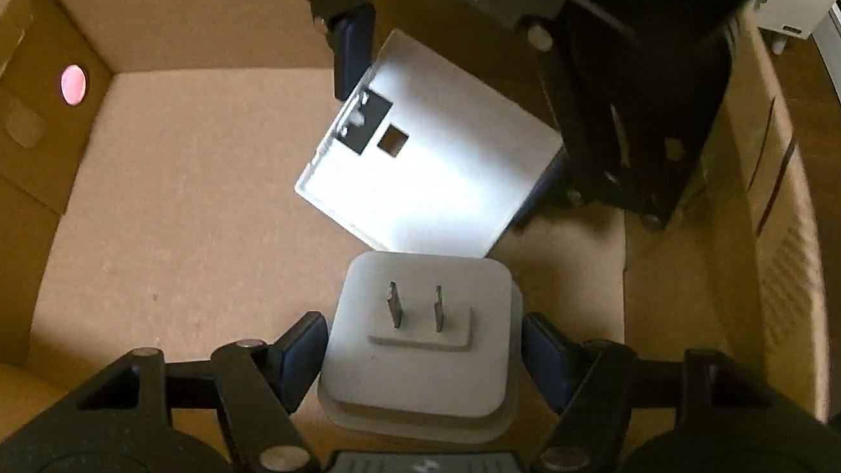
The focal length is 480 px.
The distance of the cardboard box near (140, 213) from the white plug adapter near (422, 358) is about 19.4 cm.
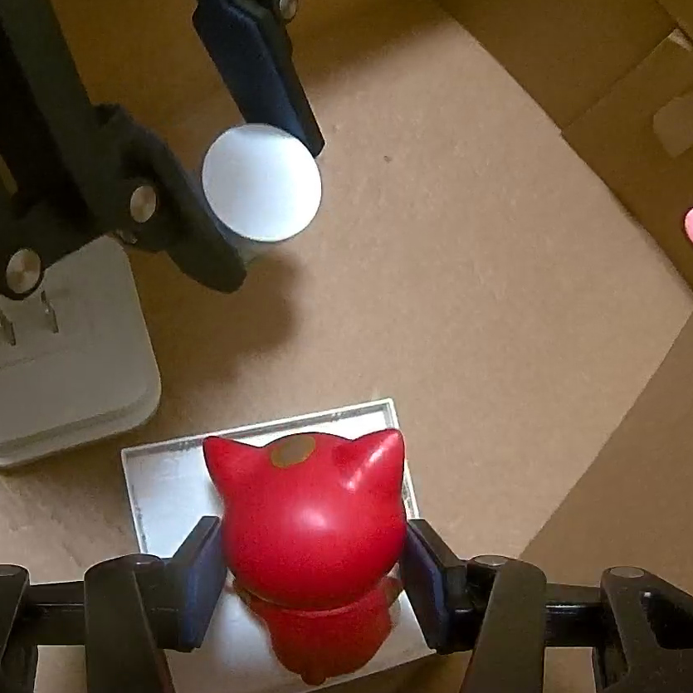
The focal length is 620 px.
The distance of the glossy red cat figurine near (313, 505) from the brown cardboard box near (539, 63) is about 23.2 cm.
